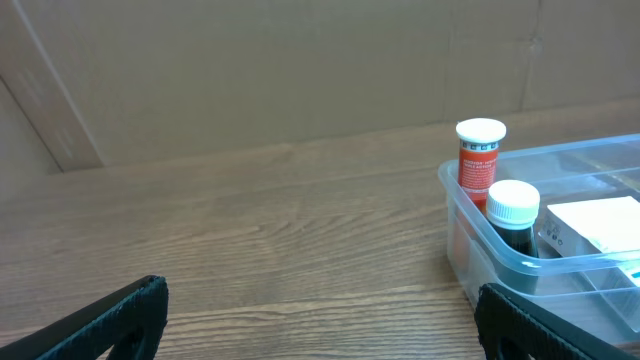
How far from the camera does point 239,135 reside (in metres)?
0.610

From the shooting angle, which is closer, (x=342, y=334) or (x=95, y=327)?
(x=95, y=327)

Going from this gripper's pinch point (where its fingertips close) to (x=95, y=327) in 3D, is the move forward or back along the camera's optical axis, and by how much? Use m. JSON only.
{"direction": "back", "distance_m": 0.028}

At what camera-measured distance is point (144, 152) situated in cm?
62.2

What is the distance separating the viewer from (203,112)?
0.586 metres

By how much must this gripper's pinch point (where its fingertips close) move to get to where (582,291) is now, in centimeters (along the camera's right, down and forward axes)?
(15.9, 3.3, 9.8)

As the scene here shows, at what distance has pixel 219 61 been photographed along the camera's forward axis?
542 mm

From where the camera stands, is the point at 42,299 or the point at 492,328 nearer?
the point at 492,328

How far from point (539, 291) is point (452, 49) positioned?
46.4cm

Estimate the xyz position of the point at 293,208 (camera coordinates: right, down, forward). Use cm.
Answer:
(-3.6, 3.7, 42.9)

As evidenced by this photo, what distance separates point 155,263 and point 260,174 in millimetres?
208

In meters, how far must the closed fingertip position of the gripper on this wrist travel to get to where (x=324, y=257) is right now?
0.252

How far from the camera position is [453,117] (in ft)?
1.982

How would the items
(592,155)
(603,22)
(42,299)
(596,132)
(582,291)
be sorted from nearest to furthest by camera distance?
(582,291), (592,155), (42,299), (596,132), (603,22)

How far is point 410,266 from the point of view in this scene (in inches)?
12.44

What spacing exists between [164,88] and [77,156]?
239 mm

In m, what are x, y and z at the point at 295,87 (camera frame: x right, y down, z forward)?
(-0.045, -0.163, 0.567)

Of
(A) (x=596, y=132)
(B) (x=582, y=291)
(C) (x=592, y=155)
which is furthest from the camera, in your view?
(A) (x=596, y=132)

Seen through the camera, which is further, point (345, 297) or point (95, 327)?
point (345, 297)

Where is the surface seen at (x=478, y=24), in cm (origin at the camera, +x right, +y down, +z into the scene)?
(25.7, -25.5, 52.6)

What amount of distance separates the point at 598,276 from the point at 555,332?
168 mm

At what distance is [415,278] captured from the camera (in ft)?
0.995

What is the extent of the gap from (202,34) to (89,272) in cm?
38.1

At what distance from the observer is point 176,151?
2.041 ft

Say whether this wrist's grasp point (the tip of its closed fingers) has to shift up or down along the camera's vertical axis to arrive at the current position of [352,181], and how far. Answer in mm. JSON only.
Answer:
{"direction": "up", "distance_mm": 33}

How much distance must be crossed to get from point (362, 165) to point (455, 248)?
9.51 inches

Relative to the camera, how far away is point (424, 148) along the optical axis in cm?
52.5
